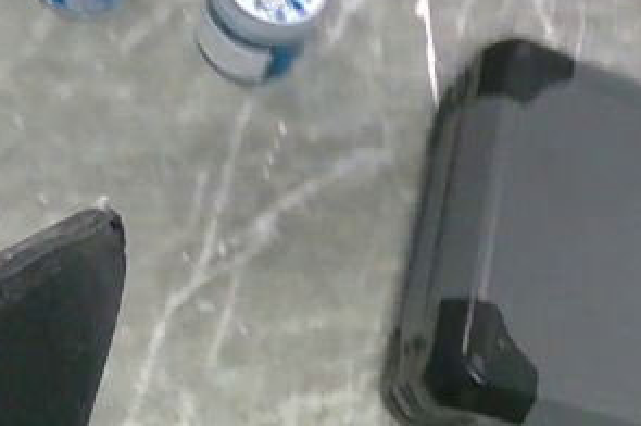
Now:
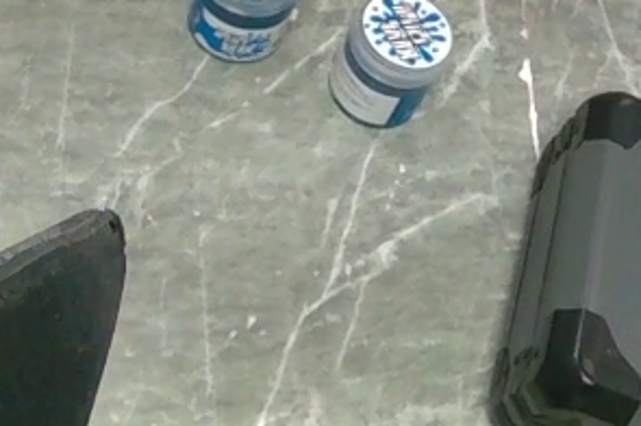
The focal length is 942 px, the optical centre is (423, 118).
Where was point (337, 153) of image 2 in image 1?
[207, 116]
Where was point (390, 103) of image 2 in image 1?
[262, 61]
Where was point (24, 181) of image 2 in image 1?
out of view
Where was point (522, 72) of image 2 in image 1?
[418, 6]
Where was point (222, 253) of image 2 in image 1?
hidden
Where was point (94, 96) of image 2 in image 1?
out of view
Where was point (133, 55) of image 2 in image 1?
out of view
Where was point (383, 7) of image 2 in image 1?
out of view
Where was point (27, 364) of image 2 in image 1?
on the gripper
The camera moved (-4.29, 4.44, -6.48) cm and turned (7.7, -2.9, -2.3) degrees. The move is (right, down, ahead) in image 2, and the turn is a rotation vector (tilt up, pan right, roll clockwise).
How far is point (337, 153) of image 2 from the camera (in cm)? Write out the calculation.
Same point in image 1: (207, 116)
Lens distortion: small
Corrected for the turn = (207, 116) rotated by (-7.7, 2.9, 2.3) degrees = (253, 235)
Disparity in x = 253 − 337 = -84 px
Pixels from centre = 253 − 423 = -170 px
Depth = (focal length × move right − pixels from centre × move ahead) / disparity = (942 × (-4.29) − (-170) × (-6.48)) / (-84) = (-4041.18 − 1101.6) / (-84) = -5142.78 / (-84) = 61.2 cm
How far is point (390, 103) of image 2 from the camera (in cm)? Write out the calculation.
Same point in image 1: (262, 61)
Lens distortion: small
Corrected for the turn = (262, 61) rotated by (-7.7, 2.9, 2.3) degrees = (311, 182)
Disparity in x = 311 − 390 = -79 px
Pixels from centre = 311 − 423 = -112 px
Depth = (focal length × move right − pixels from centre × move ahead) / disparity = (942 × (-4.29) − (-112) × (-6.48)) / (-79) = (-4041.18 − 725.76) / (-79) = -4766.94 / (-79) = 60.3 cm
